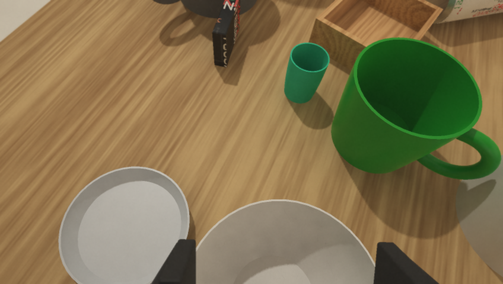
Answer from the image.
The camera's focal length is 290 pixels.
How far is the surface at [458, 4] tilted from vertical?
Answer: About 20°
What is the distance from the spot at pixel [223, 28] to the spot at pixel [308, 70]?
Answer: About 8.0 cm
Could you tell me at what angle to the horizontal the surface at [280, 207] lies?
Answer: About 77°
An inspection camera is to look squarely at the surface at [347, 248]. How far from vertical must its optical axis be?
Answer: About 72°
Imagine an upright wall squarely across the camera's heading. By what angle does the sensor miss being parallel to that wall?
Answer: About 62°
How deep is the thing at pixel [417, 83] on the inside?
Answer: About 6.4 cm
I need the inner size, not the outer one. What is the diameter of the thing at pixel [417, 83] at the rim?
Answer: About 7.6 cm
